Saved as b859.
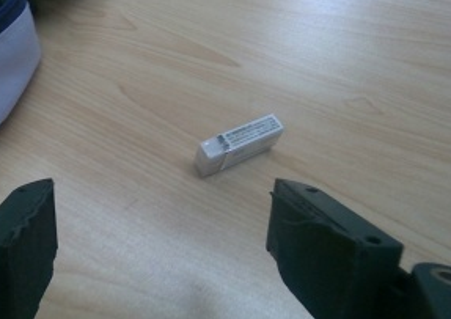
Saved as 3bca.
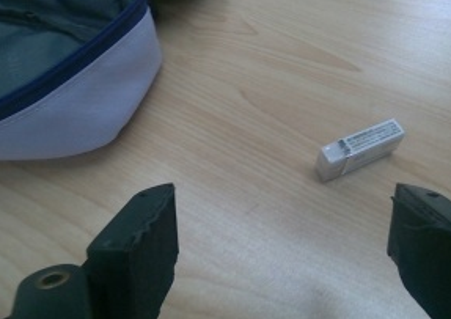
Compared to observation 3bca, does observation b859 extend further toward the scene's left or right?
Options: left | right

right

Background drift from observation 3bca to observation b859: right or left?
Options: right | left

left

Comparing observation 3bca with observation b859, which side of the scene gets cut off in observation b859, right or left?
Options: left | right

left

